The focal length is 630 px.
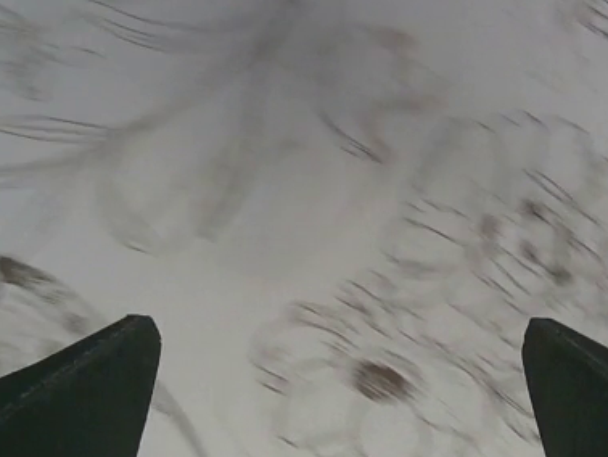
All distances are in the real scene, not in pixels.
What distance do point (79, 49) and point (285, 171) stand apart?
0.09m

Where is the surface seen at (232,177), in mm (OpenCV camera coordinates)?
(-27, -19, 241)

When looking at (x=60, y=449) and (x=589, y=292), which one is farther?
(x=589, y=292)

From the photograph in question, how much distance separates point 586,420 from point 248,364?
0.15m

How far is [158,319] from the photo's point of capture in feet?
0.79

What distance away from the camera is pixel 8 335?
0.772 ft

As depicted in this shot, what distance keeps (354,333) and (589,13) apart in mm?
161

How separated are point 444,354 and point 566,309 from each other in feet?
0.18

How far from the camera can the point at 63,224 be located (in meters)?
0.24

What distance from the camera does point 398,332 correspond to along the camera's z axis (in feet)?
0.81

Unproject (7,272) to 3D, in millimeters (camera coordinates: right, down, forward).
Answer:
(-107, 16, 235)

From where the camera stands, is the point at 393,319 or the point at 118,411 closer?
the point at 118,411

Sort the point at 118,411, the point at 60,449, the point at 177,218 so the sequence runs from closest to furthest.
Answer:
the point at 60,449 < the point at 118,411 < the point at 177,218

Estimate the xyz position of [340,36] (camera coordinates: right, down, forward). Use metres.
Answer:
(0.014, -0.073, 0.243)

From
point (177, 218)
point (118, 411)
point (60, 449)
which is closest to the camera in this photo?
point (60, 449)

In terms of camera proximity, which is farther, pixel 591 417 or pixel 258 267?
pixel 258 267

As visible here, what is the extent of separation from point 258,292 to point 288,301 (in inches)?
0.49

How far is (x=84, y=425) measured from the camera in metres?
0.11

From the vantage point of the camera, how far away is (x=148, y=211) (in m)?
0.24

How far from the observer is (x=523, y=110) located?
0.25 metres

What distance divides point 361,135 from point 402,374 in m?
0.10

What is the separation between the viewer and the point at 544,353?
0.13m

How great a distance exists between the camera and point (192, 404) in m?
0.24
